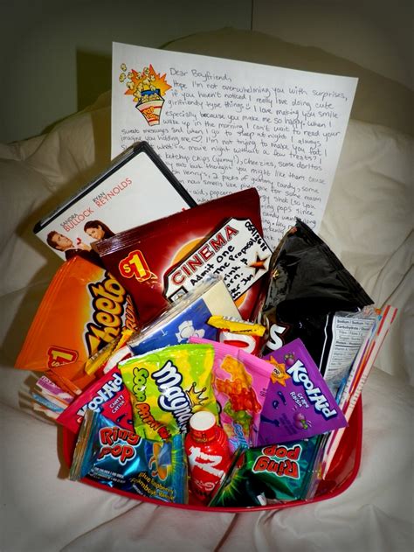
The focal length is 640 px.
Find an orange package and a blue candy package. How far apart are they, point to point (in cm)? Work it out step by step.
Orange package: pixel (76, 321), depth ≈ 59.5 cm
Blue candy package: pixel (129, 460), depth ≈ 54.4 cm
Offset in the image plane ≈ 12.8 cm
Depth offset = 59.5 - 54.4 = 5.1 cm
Distance = sqrt(offset in the image plane^2 + depth offset^2) = sqrt(12.8^2 + 5.1^2) = 13.8 cm
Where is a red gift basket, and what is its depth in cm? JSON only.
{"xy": [325, 488], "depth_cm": 55.0}
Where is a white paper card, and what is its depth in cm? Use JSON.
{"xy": [234, 127], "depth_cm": 59.8}
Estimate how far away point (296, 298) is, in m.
0.557
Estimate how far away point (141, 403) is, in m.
0.539
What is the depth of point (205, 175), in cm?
62.6
